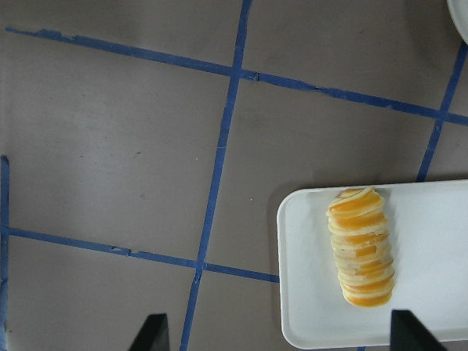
1. What forward advance puts the fingertips level with the plate near [444, 234]?
approx. 11.1 in
2. Compute the lateral displacement of the plate near [444, 234] from the center of the fingertips.
8.8 in to the right
